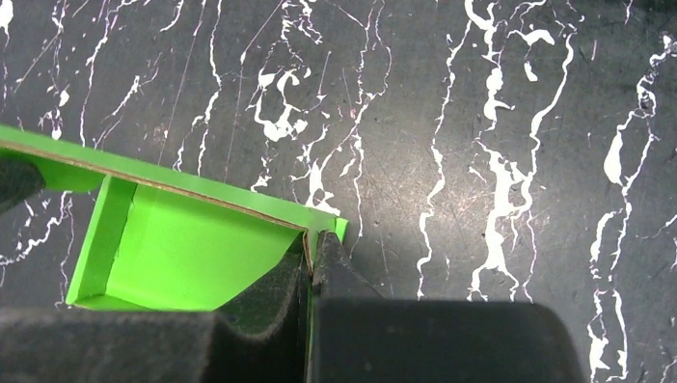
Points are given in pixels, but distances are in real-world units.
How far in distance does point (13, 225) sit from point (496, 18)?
30.4cm

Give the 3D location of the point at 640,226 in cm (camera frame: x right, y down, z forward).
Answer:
(15.8, 1.8, 21.6)

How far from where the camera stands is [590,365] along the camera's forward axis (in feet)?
0.697

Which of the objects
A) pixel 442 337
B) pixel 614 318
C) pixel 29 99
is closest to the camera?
pixel 442 337

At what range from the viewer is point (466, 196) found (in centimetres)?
22.5

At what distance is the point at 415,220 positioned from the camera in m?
0.226

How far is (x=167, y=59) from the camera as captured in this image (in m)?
0.246

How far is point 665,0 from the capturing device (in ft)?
0.738

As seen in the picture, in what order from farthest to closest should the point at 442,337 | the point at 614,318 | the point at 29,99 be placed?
the point at 29,99 → the point at 614,318 → the point at 442,337

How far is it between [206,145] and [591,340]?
0.232 meters

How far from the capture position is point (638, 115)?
0.221 m

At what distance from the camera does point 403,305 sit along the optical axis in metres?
0.034

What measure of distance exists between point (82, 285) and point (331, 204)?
0.140m

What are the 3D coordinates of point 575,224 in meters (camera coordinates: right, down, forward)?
(0.125, 0.017, 0.219)

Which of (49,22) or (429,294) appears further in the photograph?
(49,22)

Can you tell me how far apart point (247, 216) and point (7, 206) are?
10.4 cm

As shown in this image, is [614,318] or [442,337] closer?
[442,337]

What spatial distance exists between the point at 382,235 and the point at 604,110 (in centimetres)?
13.6

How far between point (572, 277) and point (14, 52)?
0.349 m

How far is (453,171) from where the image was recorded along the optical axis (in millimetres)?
227

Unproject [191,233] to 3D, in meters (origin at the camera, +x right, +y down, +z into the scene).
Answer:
(-0.081, 0.023, 0.229)

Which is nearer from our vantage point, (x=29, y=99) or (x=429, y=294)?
(x=429, y=294)

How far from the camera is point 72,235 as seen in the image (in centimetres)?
24.1
